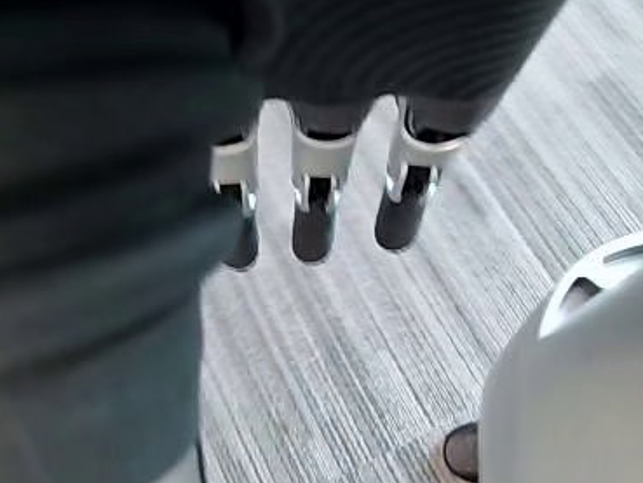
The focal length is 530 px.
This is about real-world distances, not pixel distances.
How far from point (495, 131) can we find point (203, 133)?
0.58m

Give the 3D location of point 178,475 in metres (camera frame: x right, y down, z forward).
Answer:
(-0.019, 0.031, 0.066)

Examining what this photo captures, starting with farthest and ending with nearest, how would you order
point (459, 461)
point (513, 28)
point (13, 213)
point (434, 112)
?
point (459, 461) > point (434, 112) > point (513, 28) > point (13, 213)

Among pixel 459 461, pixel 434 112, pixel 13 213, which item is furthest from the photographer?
pixel 459 461

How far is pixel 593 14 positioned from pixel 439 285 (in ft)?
1.09

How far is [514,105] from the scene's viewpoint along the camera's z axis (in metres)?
0.61

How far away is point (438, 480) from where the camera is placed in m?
0.52

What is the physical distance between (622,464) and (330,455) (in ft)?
1.50

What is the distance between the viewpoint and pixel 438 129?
13.6 centimetres

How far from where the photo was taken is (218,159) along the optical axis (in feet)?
0.42

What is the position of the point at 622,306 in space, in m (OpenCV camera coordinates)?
(0.068, 0.015, 0.124)

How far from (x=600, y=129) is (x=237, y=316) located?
1.419ft

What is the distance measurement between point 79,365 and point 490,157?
587 mm

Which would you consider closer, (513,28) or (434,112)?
(513,28)

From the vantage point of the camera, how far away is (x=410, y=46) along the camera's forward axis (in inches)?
3.45

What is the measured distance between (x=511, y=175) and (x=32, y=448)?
587mm

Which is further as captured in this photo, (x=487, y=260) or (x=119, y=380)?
(x=487, y=260)

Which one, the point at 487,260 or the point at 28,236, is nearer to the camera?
the point at 28,236

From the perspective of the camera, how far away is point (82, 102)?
5.0 centimetres

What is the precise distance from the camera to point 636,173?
22.21 inches

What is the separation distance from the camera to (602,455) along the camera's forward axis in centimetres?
13.6

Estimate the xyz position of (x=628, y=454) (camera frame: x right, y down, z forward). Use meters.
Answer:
(0.074, 0.052, 0.130)

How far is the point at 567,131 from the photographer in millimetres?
588
